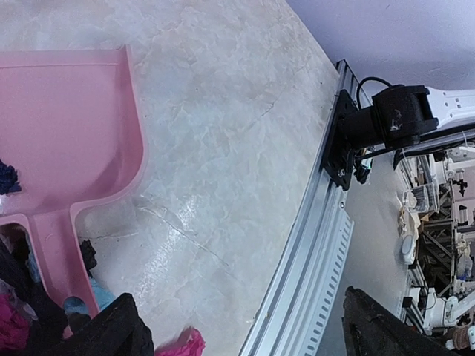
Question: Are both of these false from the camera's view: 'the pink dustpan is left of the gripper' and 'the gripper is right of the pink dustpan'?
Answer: No.

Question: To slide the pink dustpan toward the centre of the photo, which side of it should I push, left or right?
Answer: Left.

